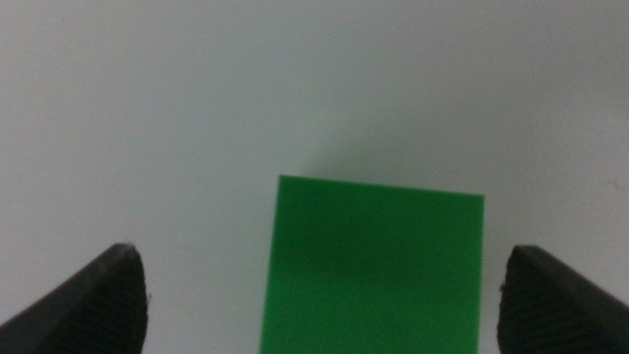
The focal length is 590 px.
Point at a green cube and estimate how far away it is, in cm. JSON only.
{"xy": [375, 279], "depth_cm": 13.7}
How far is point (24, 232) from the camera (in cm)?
18.1
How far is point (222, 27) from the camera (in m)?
0.190
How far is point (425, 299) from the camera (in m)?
0.136
